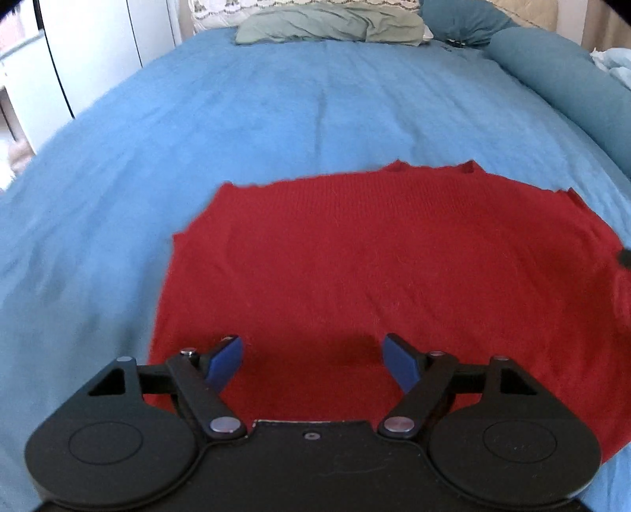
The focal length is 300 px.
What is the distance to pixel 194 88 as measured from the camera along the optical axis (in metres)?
0.425

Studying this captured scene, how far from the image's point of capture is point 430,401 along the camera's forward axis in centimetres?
7.0

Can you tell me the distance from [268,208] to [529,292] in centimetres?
20.3

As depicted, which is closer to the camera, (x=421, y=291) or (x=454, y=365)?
(x=454, y=365)

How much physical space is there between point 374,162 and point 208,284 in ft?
0.610

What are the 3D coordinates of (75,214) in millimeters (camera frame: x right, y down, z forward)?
(-256, -64, 229)

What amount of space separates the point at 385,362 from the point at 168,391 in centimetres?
9.5

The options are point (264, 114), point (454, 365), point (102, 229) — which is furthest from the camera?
point (264, 114)

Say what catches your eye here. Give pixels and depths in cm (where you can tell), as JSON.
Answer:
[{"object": "blue bed cover", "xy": [276, 117], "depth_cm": 32.1}, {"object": "grey-green pillow", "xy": [331, 27], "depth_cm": 67.7}, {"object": "red knit garment", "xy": [374, 267], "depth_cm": 18.1}, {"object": "long blue bolster", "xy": [568, 87]}]

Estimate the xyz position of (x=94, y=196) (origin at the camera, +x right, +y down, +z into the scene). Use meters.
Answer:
(-0.242, -0.086, 0.245)

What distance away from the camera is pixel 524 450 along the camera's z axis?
43 mm

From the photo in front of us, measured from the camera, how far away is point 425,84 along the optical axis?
1.411ft

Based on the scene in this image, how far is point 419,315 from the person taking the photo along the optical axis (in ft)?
0.531

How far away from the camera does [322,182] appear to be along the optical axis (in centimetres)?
23.1

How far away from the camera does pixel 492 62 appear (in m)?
0.635

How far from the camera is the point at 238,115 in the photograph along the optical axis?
1.094ft

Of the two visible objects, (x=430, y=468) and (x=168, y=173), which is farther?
(x=168, y=173)
